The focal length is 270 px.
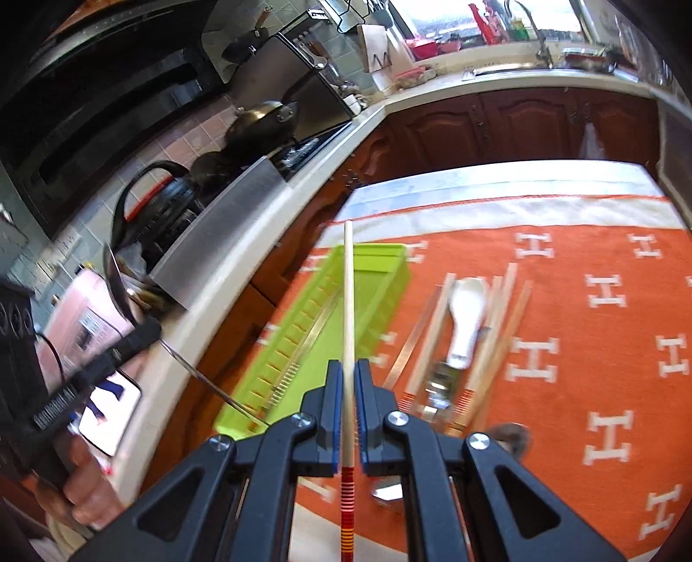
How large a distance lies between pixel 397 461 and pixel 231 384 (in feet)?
1.428

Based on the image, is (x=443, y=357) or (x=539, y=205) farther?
(x=539, y=205)

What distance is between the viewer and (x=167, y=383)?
0.311 meters

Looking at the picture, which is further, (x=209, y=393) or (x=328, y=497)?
(x=209, y=393)

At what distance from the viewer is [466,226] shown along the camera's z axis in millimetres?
335

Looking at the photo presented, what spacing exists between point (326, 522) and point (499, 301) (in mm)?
278

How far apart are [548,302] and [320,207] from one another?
50.4cm

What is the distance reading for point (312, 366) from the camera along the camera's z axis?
31.4 cm

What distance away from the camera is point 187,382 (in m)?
0.349

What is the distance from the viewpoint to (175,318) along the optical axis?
0.406m

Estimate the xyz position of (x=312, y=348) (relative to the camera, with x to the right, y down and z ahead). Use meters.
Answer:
(-0.043, 0.065, 0.332)

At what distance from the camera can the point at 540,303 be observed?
0.216 meters

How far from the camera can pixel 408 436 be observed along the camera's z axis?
7.1 centimetres

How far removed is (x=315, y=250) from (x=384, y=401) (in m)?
0.426

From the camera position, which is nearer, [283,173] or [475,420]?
[475,420]

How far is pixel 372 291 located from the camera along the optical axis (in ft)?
1.134

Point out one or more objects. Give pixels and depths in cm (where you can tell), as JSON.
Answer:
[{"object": "phone", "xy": [108, 411]}, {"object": "white ceramic spoon", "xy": [465, 320], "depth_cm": 24.2}, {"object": "metal chopstick", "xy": [312, 333], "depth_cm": 34.6}, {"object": "orange cloth", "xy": [584, 346]}, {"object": "green tray", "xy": [389, 277], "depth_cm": 28.3}, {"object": "wooden chopstick", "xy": [348, 303]}]

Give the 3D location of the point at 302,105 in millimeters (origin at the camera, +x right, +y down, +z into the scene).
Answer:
(-165, -723, 793)
